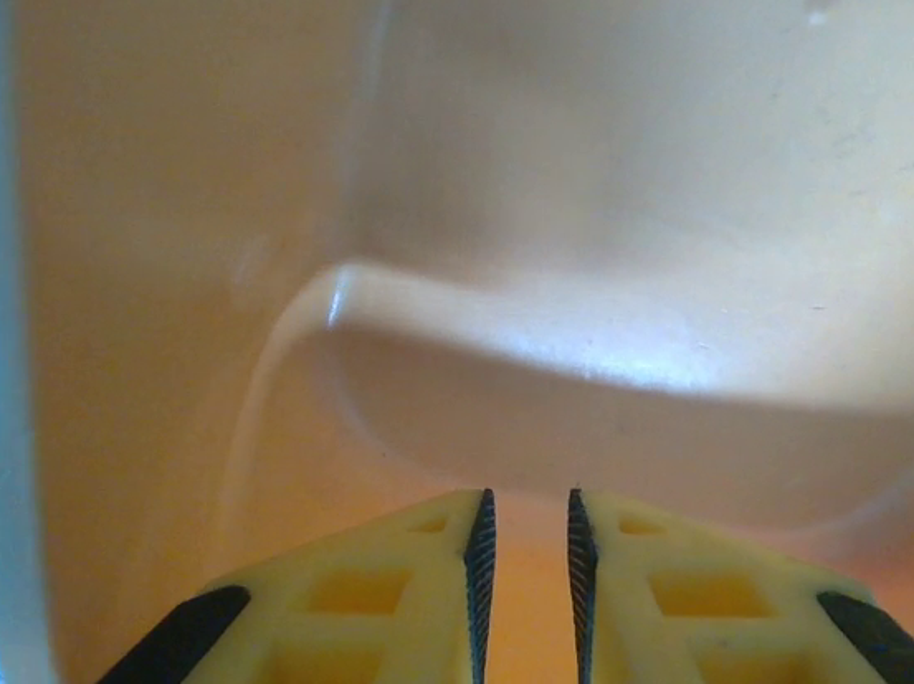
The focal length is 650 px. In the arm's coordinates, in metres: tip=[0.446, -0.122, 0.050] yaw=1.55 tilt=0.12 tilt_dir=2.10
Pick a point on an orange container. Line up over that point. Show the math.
Orange container: at (658, 139)
Where the gripper would land: (515, 394)
Error right in the image ≈ 0.025 m
Error up in the image ≈ 0.049 m
Image right, in the arm's axes = (cos(yaw), sin(yaw)) = (cos(1.55), sin(1.55)) = (0.021, 1.000)
Image up, in the arm's axes = (-sin(yaw), cos(yaw)) = (-1.000, 0.021)
Move = error right × image right + error up × image up = 0.025 × (0.021, 1.000) + 0.049 × (-1.000, 0.021) = (-0.048, 0.026) m
New position = tip + move = (0.446, -0.122) + (-0.048, 0.026) = (0.398, -0.096) m
Length of the move = √((-0.048)² + 0.026²) = 0.055 m
Lined up to begin with (within 0.02 m)? 0.055 ≥ 0.02, so no
